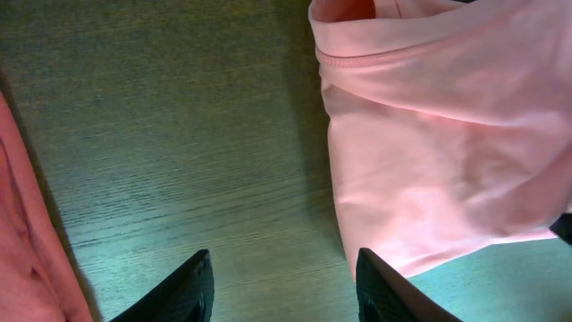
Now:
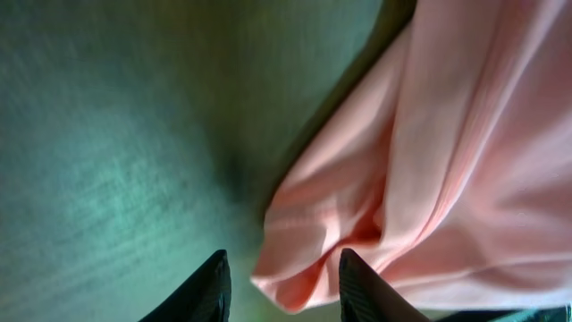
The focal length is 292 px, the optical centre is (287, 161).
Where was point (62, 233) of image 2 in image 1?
[255, 170]
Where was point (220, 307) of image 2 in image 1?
on the gripper
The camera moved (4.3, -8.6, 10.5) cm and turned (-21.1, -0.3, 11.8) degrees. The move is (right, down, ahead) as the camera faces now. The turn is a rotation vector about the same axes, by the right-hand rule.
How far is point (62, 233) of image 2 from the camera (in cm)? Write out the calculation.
Same point in image 1: (255, 170)
Lens distortion: small
Without the rotation = (255, 170) rotated by (21.1, 0.3, -11.8) degrees = (246, 66)
Disparity in x = 246 - 62 = 184 px
Pixels from centre = 246 - 287 = -41 px
Depth = (focal length · move right - pixels from centre · move ahead) / disparity = (292 · 4.3 - (-41) · 10.5) / 184 = (1255.6 - (-430.5)) / 184 = 1686.1 / 184 = 9.2 cm
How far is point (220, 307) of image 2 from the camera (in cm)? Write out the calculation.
Same point in image 1: it moves with the camera, so can't triangulate
Depth ≈ 8.3 cm
